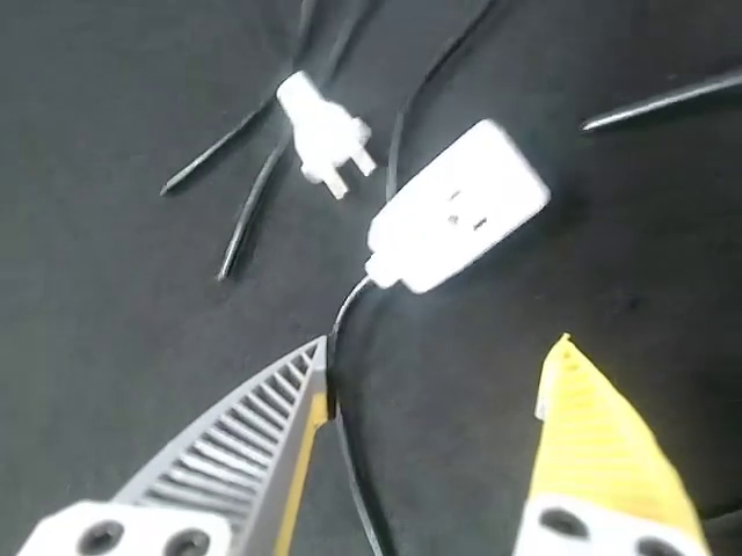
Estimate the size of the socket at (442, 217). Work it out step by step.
True span ≈ 6.3 cm
Edge pixels: (367, 275), (523, 155)
Span in the image = √((523 − 367)² + (275 − 155)²) = 197 px
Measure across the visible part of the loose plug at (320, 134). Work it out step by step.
True span ≈ 2.5 cm
Edge pixels: (300, 158), (344, 107)
Span in the image = √((344 − 300)² + (158 − 107)²) = 67 px
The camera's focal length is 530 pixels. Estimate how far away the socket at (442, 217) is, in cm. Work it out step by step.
Depth = focal length × true span ÷ span in the image = 530 × 6.3 ÷ 197 = 16.9 cm
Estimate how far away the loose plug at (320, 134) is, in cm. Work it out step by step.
Depth = focal length × true span ÷ span in the image = 530 × 2.5 ÷ 67 = 19.8 cm
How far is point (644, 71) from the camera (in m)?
0.17
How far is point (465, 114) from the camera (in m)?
0.19
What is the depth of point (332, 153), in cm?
18.9
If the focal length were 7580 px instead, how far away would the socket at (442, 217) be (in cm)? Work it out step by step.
Depth = focal length × true span ÷ span in the image = 7580 × 6.3 ÷ 197 = 242.4 cm
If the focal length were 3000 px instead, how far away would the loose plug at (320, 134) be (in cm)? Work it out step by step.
Depth = focal length × true span ÷ span in the image = 3000 × 2.5 ÷ 67 = 111.9 cm
